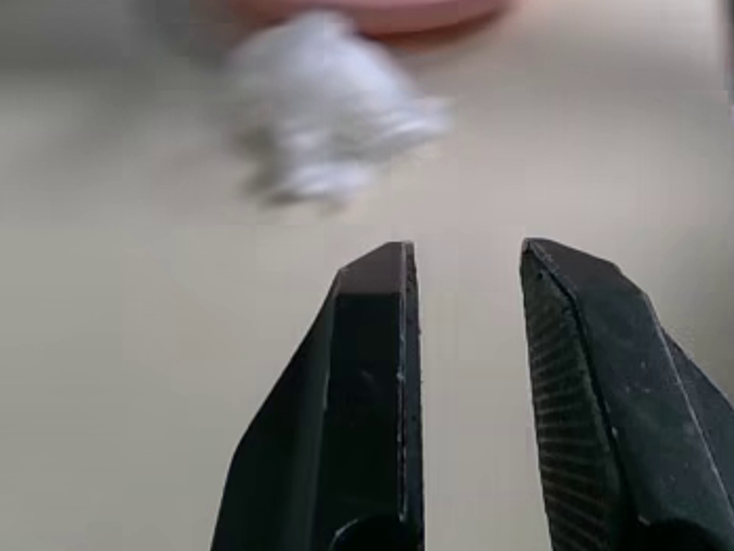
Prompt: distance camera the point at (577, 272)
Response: 0.081 metres.

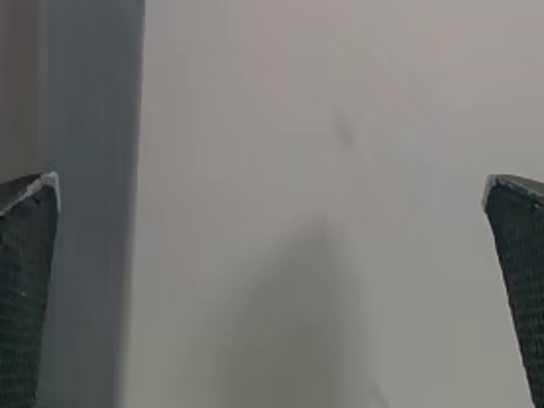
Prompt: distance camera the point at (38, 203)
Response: 0.095 metres.

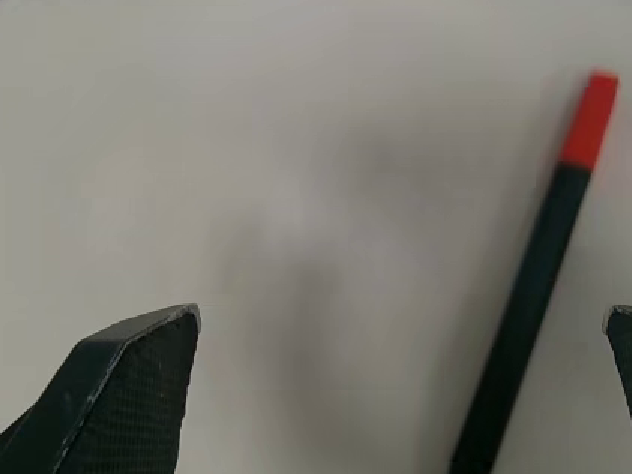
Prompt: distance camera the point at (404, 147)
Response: 0.165 metres.

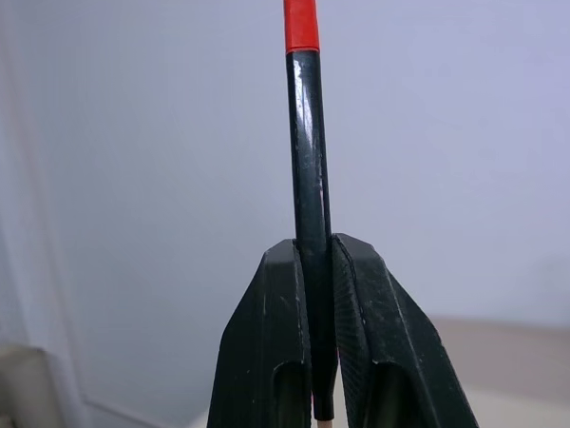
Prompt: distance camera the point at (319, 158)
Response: 0.097 metres.

